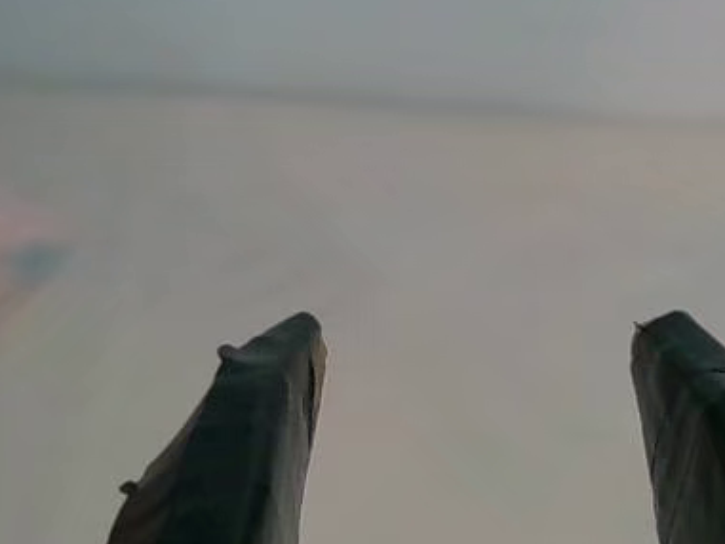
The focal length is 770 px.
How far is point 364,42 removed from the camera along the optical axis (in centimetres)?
84.3

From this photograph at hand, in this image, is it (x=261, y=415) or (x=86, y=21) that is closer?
(x=261, y=415)

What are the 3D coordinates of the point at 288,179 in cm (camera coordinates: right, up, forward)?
(-7.2, 9.0, 75.5)

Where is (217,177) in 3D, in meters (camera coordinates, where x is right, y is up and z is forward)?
(-0.139, 0.091, 0.753)

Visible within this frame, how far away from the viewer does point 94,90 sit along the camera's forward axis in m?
0.866

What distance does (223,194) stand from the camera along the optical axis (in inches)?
28.93

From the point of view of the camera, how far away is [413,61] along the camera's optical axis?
2.806ft

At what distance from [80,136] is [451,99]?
1.320ft

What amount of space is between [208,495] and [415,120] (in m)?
0.809

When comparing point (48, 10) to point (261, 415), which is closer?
point (261, 415)

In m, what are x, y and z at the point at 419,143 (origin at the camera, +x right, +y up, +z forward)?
(0.061, 0.135, 0.811)

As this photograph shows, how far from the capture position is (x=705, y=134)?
87.2 centimetres

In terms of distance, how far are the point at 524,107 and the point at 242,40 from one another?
327 mm

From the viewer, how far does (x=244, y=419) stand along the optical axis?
7.6 centimetres

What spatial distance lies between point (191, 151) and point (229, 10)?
16.5cm

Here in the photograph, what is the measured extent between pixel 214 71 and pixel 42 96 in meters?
0.187

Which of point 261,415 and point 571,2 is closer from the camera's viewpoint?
point 261,415

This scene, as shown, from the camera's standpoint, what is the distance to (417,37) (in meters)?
0.841

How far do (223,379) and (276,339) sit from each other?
0.044 ft

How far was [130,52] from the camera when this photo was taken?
84.6 cm

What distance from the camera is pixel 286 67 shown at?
2.815ft
